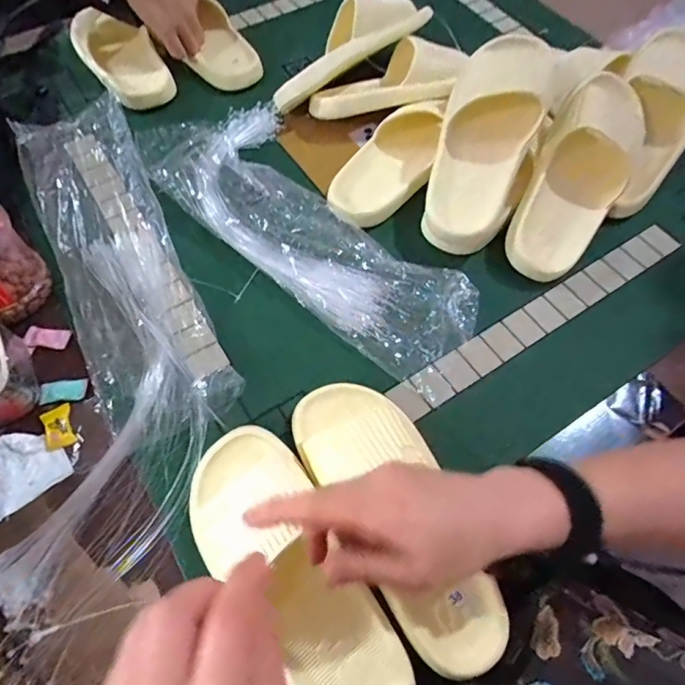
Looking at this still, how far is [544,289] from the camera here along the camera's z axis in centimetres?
51.9

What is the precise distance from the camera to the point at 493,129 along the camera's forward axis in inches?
19.37

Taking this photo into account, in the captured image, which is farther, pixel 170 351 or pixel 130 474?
pixel 170 351

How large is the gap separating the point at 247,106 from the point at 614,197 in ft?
1.579

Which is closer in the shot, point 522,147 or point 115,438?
point 115,438

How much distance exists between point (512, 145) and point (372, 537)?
433mm

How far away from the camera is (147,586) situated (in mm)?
385

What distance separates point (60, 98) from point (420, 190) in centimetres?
53.3

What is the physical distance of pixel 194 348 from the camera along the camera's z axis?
0.475m

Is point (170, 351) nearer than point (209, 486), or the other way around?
point (209, 486)

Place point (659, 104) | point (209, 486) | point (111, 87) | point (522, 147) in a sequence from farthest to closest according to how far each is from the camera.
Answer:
1. point (111, 87)
2. point (659, 104)
3. point (522, 147)
4. point (209, 486)

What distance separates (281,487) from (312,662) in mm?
129

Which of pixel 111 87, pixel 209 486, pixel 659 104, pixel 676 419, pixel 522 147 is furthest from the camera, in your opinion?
pixel 111 87

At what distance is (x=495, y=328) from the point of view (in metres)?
0.497

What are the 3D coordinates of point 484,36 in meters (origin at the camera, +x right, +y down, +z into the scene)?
(0.226, -0.487, 0.745)

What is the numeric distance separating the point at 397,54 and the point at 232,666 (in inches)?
27.35

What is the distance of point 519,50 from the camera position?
0.529 m

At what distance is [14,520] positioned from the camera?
40.9cm

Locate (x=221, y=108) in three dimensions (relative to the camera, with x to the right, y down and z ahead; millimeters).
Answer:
(-170, -329, 658)

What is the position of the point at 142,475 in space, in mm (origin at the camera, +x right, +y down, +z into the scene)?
(-180, 120, 422)

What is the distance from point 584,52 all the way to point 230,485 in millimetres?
686

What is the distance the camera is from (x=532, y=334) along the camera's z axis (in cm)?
49.9

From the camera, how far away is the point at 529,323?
50.3 centimetres
